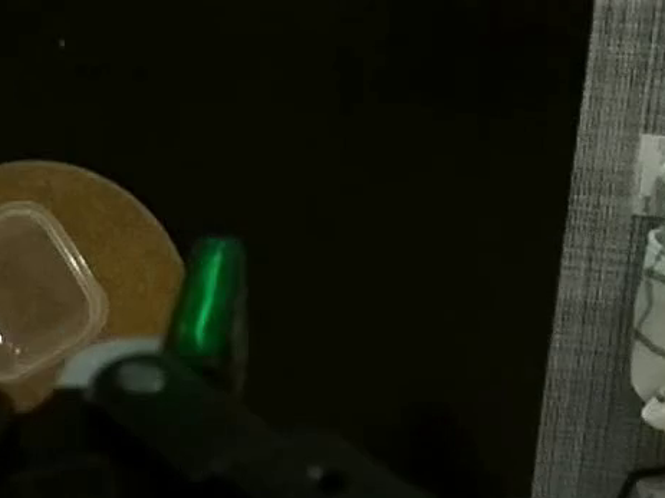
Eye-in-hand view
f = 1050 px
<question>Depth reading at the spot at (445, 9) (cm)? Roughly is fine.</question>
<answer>~56 cm</answer>
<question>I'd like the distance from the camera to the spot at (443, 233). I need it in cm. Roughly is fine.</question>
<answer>~59 cm</answer>
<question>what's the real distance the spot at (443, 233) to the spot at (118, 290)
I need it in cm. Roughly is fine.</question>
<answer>~19 cm</answer>
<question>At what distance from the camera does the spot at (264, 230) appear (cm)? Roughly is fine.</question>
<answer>~61 cm</answer>
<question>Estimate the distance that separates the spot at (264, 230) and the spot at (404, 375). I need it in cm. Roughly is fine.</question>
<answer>~12 cm</answer>
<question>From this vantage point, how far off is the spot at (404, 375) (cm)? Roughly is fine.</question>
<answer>~62 cm</answer>
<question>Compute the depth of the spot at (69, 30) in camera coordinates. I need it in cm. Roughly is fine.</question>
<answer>~59 cm</answer>
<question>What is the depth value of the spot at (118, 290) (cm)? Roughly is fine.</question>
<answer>~60 cm</answer>
